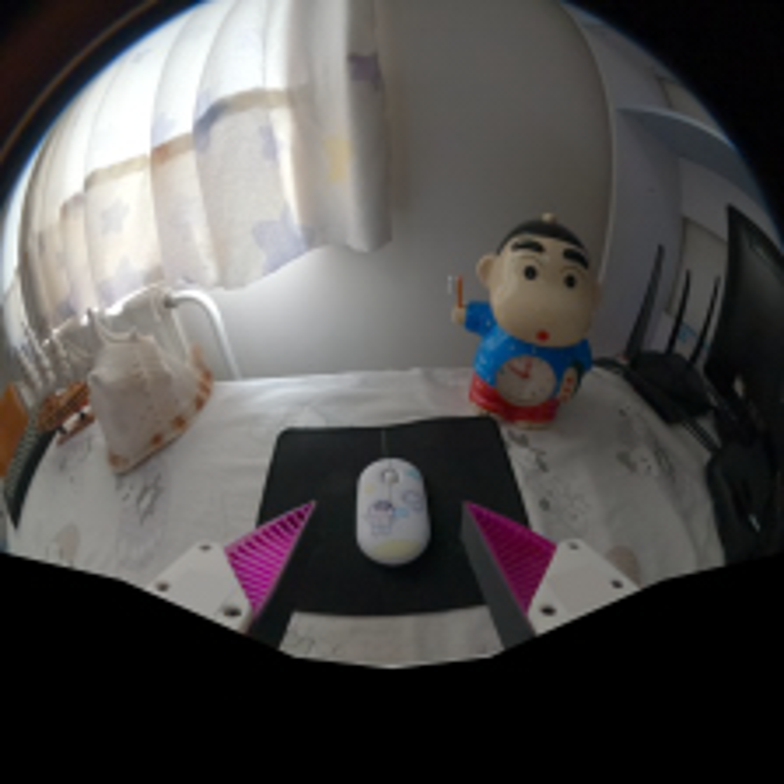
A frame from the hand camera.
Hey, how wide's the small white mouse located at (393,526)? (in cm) around 5.4 cm
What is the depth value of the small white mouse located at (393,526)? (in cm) around 22.1 cm
